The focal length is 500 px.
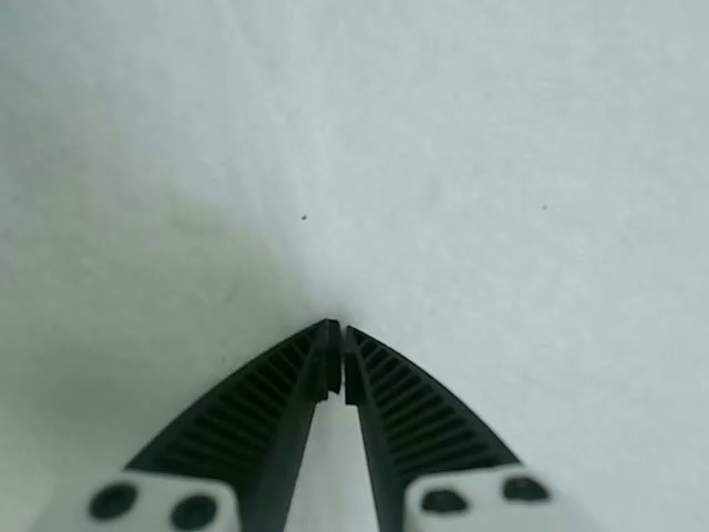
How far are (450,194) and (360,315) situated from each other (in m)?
0.036

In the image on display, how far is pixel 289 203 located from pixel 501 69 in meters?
0.056

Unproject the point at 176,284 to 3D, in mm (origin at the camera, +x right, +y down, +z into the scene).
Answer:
(-44, 4, 116)

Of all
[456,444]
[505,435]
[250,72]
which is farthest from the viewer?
[505,435]

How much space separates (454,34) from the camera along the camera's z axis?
11.0cm

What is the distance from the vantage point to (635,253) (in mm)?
125

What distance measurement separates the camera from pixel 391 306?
0.122 metres

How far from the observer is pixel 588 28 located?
0.112 m

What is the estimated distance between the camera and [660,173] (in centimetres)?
12.1

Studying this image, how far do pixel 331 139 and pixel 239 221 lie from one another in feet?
0.092

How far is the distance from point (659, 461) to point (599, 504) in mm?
20

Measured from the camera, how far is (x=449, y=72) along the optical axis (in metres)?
0.112

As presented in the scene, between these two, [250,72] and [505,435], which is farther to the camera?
[505,435]

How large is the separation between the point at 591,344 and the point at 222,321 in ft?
0.305

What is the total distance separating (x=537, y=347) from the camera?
0.128 m

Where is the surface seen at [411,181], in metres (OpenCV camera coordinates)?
(0.011, -0.020, 0.116)

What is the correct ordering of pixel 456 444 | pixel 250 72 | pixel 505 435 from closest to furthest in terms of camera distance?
1. pixel 456 444
2. pixel 250 72
3. pixel 505 435

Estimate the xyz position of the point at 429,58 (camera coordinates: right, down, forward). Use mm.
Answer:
(14, -46, 111)

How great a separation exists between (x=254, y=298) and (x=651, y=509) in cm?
12.6

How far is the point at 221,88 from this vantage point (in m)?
0.108

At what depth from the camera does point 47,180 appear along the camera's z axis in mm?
109

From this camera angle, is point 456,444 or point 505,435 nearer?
point 456,444
